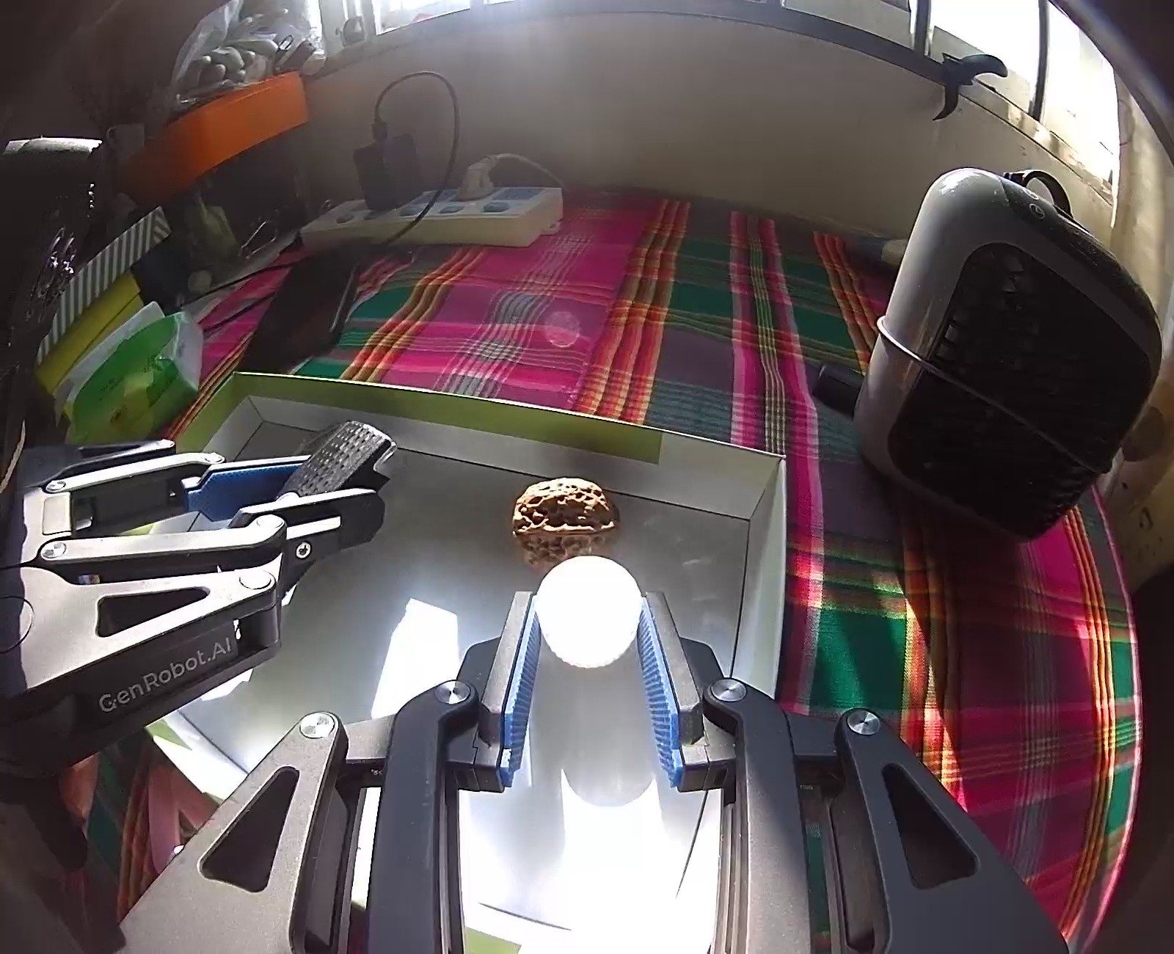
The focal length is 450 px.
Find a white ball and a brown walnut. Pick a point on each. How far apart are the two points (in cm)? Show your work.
White ball: pixel (588, 621), depth ≈ 11.3 cm
Brown walnut: pixel (566, 511), depth ≈ 12.9 cm
Gap in the image plane ≈ 2.8 cm
Depth gap = 12.9 − 11.3 = 1.6 cm
Distance = √(gap in the image plane² + depth gap²) = √(2.8² + 1.6²) = 3.2 cm
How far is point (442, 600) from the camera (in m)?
0.138
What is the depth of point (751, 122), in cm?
27.9
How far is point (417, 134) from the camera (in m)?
0.350
